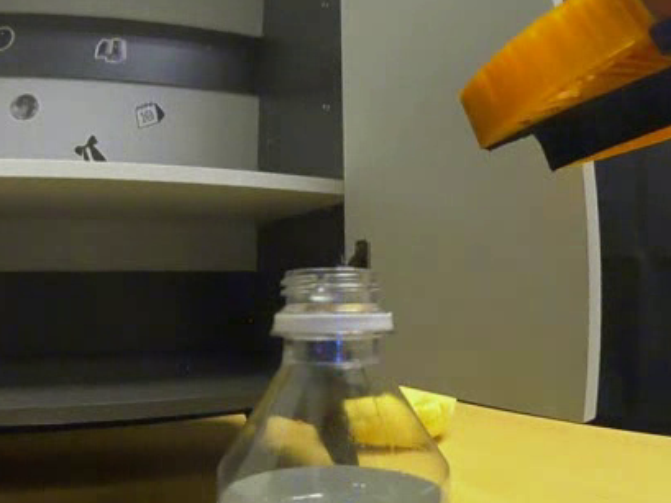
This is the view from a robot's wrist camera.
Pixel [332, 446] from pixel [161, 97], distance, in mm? ~690 mm
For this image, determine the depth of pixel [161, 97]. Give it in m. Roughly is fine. ~0.68 m
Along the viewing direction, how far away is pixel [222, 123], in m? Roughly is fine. ~0.73 m
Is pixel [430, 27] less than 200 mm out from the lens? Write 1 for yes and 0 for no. 0
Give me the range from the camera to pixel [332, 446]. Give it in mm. ~110 mm
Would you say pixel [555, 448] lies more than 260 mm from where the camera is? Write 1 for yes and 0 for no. 1
